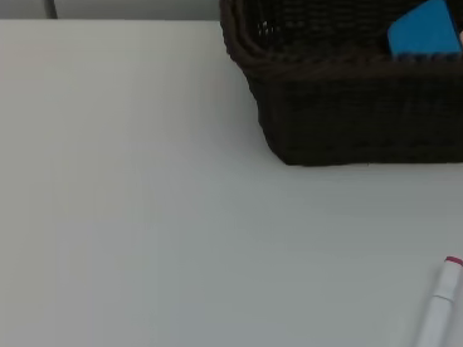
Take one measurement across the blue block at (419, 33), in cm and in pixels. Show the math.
Real size ≈ 5.1 cm
Opposite edges: (390, 43), (452, 23)
Size in pixels = √((452 - 390)² + (43 - 23)²) = 65 px
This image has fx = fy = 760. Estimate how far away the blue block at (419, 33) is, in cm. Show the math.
Depth = focal length × real size / size in pixels = 760 × 5.1 / 65 = 59.6 cm
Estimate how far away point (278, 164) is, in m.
0.578
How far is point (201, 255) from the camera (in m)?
0.518
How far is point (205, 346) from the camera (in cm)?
47.1
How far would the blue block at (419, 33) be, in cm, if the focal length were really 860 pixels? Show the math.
Depth = focal length × real size / size in pixels = 860 × 5.1 / 65 = 67.5 cm
